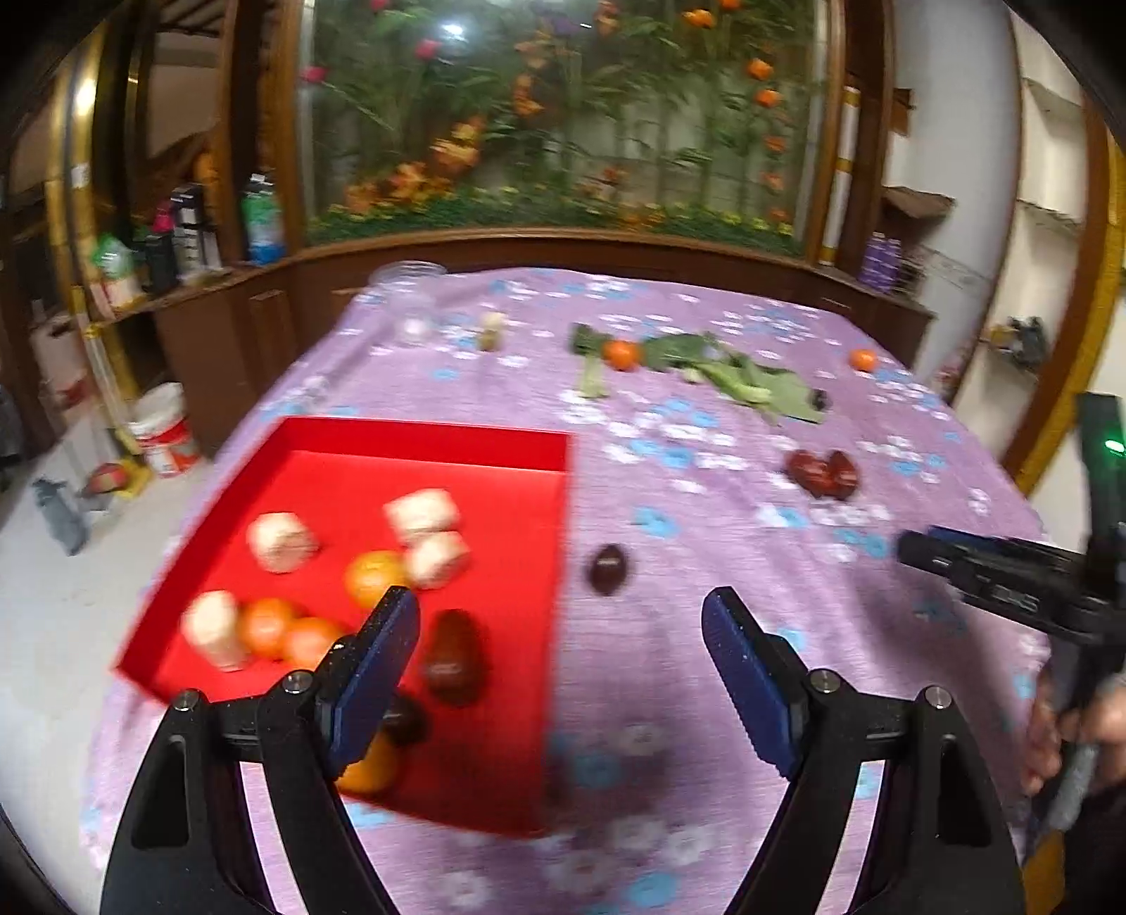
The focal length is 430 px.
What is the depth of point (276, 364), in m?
1.235
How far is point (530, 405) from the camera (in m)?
0.366
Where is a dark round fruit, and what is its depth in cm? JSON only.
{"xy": [607, 570], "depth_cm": 22.1}
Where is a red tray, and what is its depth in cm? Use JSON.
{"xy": [478, 773], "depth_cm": 15.1}
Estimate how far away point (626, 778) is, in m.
0.152
